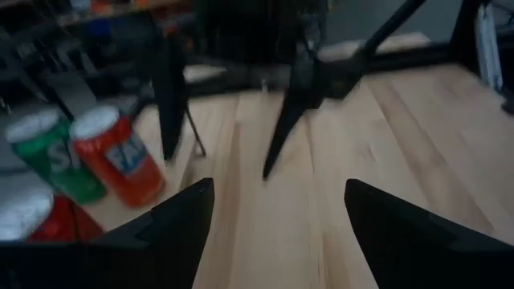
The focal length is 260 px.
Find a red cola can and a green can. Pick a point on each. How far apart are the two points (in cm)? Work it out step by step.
Red cola can: pixel (109, 147), depth ≈ 27.5 cm
Green can: pixel (36, 135), depth ≈ 28.8 cm
Difference across the image ≈ 9.1 cm
Depth difference = 28.8 − 27.5 = 1.3 cm
Straight-line distance = √(difference across the image² + depth difference²) = √(9.1² + 1.3²) = 9.2 cm
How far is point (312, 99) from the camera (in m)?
0.179
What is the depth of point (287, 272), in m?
0.291
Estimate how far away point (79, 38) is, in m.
2.760
